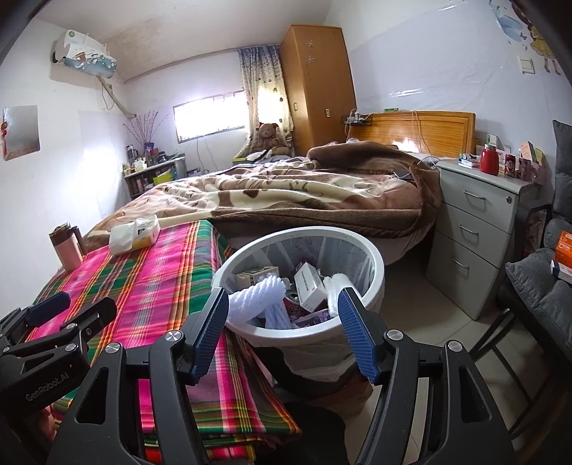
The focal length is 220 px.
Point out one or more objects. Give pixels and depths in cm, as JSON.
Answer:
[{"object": "bin", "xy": [371, 257], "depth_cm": 28.4}, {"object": "white box", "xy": [309, 282], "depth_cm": 31.7}, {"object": "small carton", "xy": [251, 275], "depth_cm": 33.3}]

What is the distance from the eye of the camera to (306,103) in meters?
1.828

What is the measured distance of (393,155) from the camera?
954 mm

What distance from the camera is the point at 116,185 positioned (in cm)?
186.8

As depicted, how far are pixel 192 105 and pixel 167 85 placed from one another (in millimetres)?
503

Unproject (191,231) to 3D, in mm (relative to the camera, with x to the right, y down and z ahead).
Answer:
(-223, -14, 525)

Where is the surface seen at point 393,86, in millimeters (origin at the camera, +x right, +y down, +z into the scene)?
(889, -1187, 1252)

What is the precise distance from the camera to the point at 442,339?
1.934ft

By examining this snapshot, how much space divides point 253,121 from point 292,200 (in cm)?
208.8

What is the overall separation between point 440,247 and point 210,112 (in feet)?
9.121

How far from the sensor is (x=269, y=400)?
19.4 centimetres

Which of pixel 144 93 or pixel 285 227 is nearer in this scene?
pixel 285 227

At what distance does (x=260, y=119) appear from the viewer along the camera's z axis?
2.437m

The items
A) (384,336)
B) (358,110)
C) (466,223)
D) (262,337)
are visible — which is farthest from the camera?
(358,110)

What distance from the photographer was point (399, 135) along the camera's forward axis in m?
1.305

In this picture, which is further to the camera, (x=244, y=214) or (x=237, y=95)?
(x=237, y=95)

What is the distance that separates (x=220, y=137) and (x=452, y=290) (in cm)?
280.5

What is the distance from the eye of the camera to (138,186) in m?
2.199
